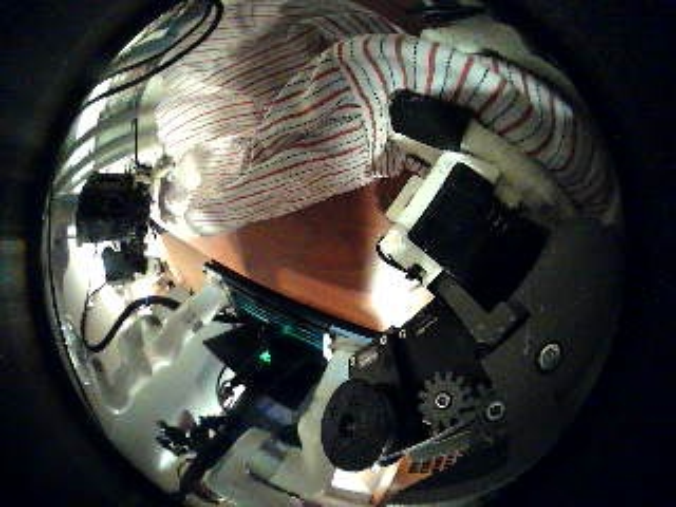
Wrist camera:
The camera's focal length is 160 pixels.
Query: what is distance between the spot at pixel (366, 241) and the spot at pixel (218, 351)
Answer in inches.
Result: Roughly 21.4 inches in a straight line.
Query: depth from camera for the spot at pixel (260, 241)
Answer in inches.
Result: About 7.0 inches.
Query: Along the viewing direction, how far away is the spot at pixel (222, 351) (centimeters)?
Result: Depth: 37.2 centimeters.
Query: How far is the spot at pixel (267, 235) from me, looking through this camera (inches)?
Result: Looks like 6.6 inches.
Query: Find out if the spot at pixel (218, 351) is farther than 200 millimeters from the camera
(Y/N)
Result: Y
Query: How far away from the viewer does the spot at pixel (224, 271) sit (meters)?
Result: The depth is 0.419 meters.
